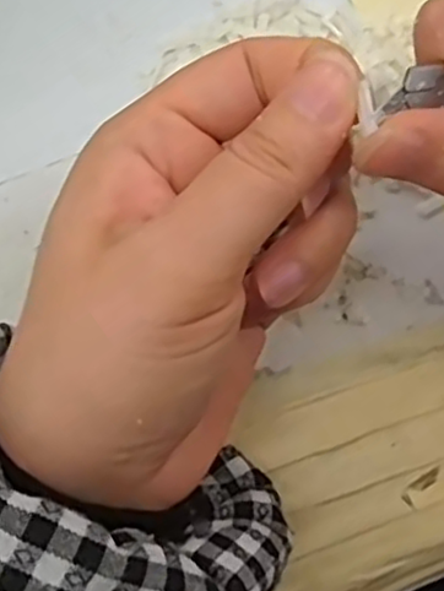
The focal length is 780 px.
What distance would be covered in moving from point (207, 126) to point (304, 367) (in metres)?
0.091

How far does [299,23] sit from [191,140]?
3.84 inches

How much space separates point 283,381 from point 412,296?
4.9 centimetres

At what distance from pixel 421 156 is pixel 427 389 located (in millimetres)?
99

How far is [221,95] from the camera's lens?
0.181m

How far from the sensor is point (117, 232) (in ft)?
0.558

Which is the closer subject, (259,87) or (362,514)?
(259,87)

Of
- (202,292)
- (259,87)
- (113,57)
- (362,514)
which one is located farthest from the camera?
(113,57)

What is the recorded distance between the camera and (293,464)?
0.233 metres

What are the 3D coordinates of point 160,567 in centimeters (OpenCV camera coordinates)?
(-1.2, 5.3, 16.1)

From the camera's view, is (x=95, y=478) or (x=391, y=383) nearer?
(x=95, y=478)

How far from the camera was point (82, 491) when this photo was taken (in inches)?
6.78

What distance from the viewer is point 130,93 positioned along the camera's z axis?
25.5cm

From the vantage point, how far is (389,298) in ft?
0.800

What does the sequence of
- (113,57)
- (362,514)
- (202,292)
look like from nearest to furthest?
(202,292) < (362,514) < (113,57)

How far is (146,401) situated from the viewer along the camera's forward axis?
15.9 cm

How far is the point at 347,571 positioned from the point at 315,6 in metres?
0.178

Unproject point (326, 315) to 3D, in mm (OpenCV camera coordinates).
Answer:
(33, 6, 244)

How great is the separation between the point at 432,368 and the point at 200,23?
13.7cm

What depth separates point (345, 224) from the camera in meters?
0.187

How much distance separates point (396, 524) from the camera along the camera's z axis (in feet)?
0.764

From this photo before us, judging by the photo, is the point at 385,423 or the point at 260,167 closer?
the point at 260,167

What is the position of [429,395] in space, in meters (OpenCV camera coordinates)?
(0.064, 0.030, 0.239)
